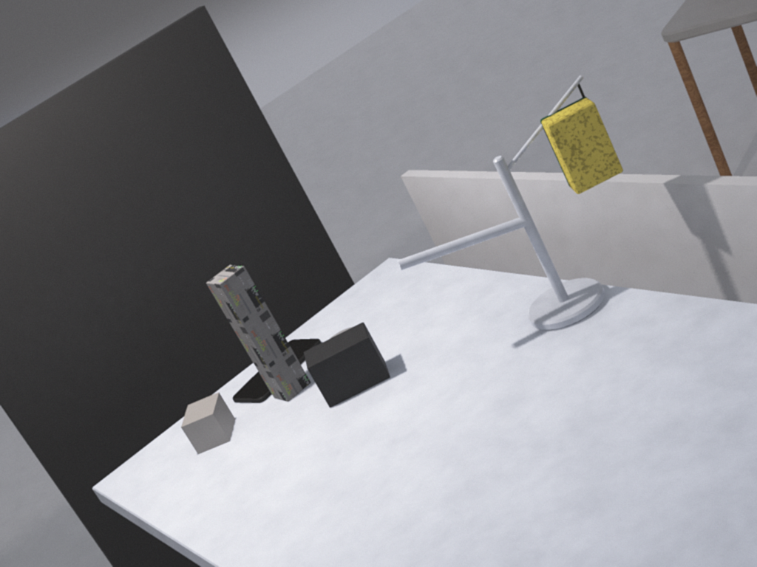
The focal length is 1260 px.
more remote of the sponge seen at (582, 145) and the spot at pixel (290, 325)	The spot at pixel (290, 325)
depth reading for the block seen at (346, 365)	5.6 feet
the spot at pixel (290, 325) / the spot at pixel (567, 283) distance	2.3 feet
